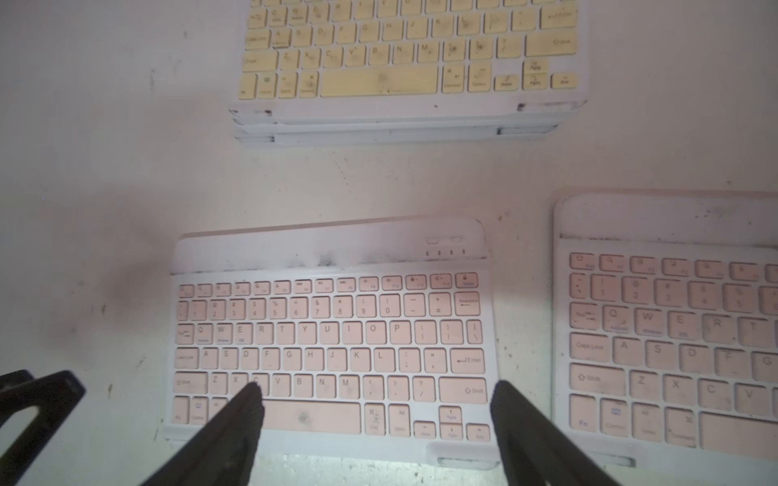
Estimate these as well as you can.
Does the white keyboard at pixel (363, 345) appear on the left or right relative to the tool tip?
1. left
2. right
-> 1.
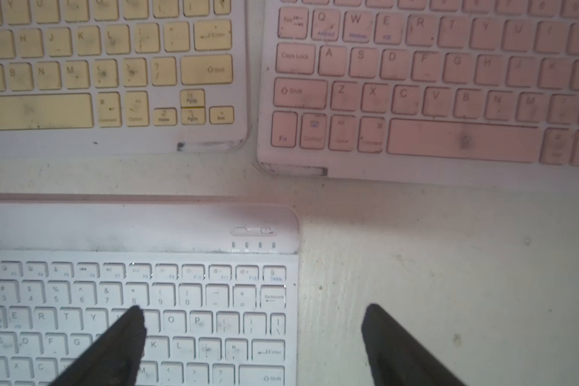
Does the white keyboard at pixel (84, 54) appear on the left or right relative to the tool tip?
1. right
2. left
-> 2.
